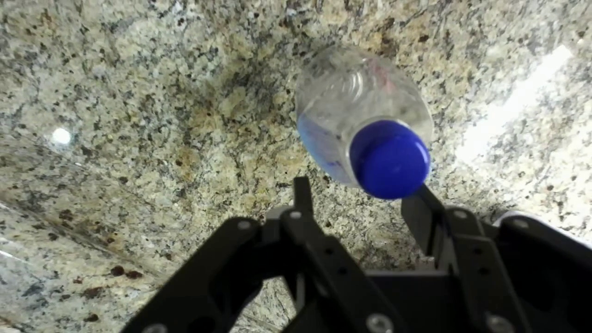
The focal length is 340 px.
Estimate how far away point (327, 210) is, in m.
0.348
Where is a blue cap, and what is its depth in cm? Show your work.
Pixel: (393, 160)
Edge pixels: (375, 122), (404, 196)
Size in pixels = sqrt((404 - 375)**2 + (196 - 122)**2) = 79 px
Physical size ~ 3.3 cm
Depth = focal length * physical size / size in pixels = 340 * 3.3 / 79 = 14.2 cm
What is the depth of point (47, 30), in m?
0.274
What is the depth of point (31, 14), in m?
0.269
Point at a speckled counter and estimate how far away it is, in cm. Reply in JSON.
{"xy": [162, 115], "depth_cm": 30.5}
